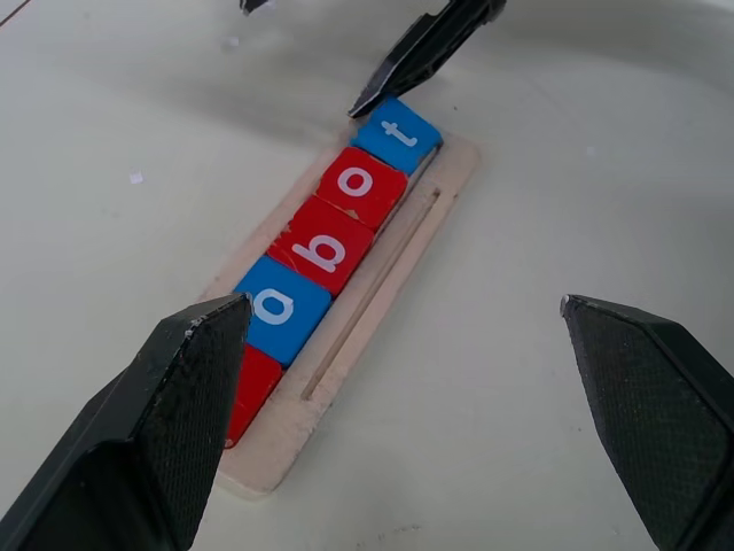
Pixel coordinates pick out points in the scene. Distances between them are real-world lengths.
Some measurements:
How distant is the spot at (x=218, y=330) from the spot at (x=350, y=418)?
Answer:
0.081 metres.
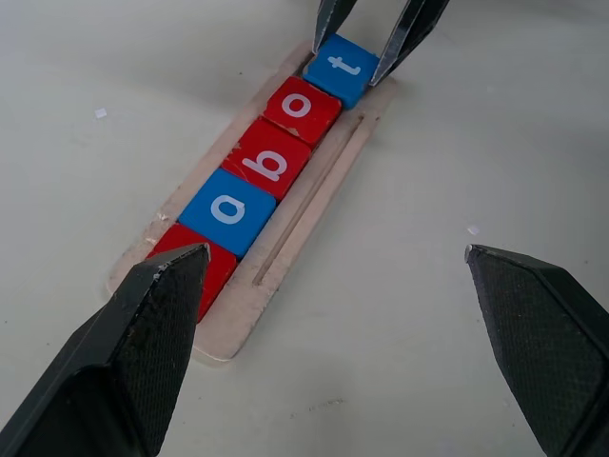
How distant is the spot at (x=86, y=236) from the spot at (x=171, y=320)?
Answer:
0.101 metres.
